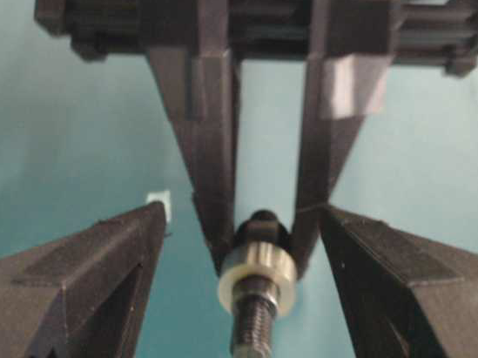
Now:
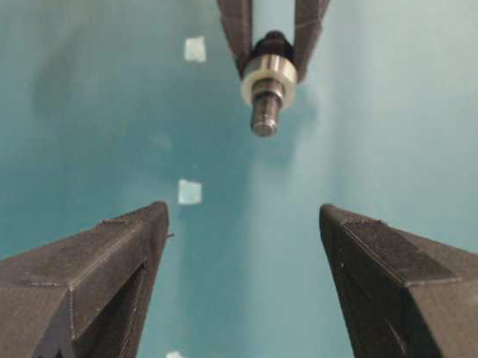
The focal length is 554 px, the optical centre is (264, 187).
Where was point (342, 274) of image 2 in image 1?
on the gripper
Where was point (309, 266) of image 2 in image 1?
out of view
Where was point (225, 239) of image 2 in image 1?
out of view
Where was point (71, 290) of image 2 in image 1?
on the gripper
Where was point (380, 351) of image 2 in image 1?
on the gripper
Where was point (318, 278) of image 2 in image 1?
out of view
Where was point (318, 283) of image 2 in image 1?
out of view
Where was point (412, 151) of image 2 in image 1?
hidden
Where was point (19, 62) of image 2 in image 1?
out of view
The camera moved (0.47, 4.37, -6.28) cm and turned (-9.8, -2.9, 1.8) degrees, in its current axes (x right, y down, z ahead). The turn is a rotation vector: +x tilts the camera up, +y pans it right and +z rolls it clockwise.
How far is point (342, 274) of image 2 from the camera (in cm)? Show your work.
Match in image 1: it moves with the camera, so can't triangulate
Depth by eye: about 13.2 cm
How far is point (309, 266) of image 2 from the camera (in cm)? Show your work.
Match in image 1: out of view, so can't triangulate
Depth by eye: about 28.4 cm
